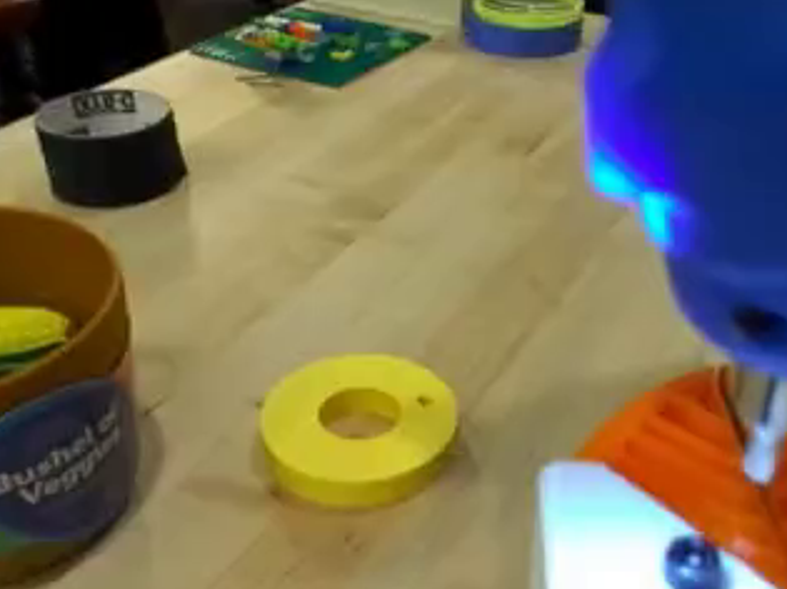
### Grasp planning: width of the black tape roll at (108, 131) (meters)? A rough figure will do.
Roughly 0.08 meters.

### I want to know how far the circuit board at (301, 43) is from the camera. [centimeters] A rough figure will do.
The depth is 84 centimeters.

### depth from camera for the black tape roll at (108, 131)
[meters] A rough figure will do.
Roughly 0.59 meters.

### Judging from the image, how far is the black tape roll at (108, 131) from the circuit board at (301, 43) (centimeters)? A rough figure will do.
Close to 29 centimeters.

